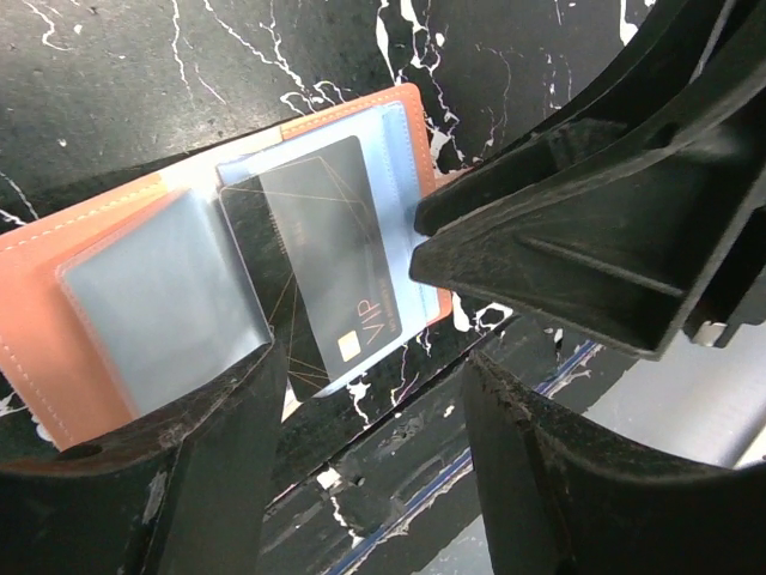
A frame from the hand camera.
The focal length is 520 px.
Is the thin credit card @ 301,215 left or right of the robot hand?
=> Should be left.
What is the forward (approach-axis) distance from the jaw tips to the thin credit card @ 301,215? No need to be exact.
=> 0.05 m or so.
